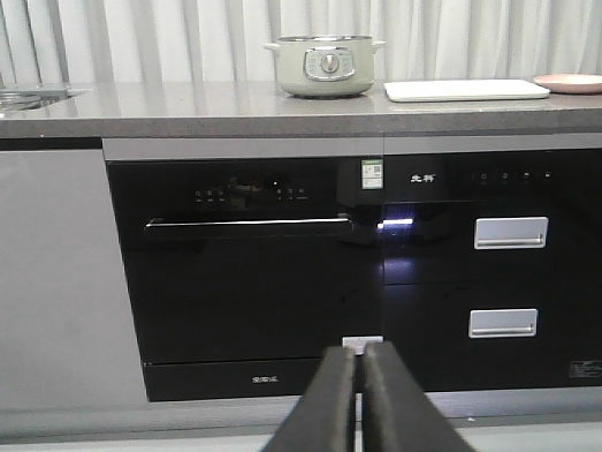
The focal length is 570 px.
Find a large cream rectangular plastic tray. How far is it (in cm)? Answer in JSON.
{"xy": [500, 89], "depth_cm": 143.8}
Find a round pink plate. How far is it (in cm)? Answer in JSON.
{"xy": [556, 83], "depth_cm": 138.7}
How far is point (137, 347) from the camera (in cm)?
136.9
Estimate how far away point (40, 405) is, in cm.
142.3
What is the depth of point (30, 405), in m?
1.422
